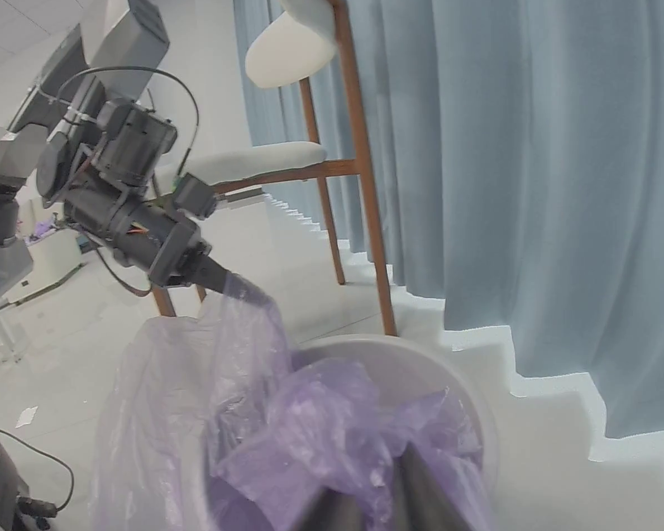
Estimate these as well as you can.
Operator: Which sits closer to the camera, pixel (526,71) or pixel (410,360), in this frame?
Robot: Pixel (410,360)
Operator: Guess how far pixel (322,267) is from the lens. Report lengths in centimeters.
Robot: Approximately 114 centimeters
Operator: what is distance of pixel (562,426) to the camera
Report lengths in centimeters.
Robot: Approximately 32 centimeters
